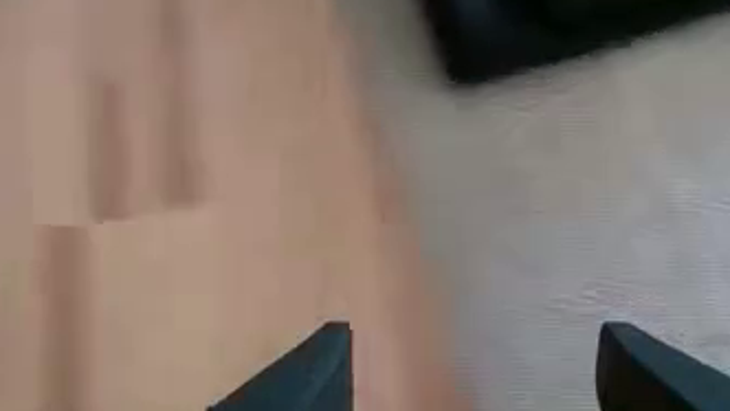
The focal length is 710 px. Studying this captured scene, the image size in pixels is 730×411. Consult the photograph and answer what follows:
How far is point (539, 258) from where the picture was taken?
17.7 centimetres

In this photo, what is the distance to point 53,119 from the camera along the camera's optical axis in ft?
0.667

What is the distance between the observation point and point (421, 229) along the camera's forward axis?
7.20 inches

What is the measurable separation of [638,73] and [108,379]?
160 millimetres

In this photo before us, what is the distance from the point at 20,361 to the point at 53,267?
0.98 inches

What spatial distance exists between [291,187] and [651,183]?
9.5cm

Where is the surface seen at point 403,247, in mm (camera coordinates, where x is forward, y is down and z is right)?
(182, 11, 10)

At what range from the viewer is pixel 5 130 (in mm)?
204

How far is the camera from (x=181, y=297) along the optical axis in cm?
18.3

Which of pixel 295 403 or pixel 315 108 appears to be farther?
pixel 315 108

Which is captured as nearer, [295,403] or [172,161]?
[295,403]

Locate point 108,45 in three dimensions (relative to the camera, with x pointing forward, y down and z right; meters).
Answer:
(0.209, -0.045, -0.072)

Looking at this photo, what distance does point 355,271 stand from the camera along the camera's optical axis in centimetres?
18.1

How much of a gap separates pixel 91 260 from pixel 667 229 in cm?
14.9

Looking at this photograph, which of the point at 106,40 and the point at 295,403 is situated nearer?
the point at 295,403

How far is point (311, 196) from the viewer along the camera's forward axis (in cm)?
18.9

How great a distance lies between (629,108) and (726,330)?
0.063 m

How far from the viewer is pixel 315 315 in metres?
0.178

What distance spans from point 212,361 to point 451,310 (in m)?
0.061

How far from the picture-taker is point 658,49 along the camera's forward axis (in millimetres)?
192

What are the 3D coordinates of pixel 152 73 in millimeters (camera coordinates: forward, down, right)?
(205, -37, -59)
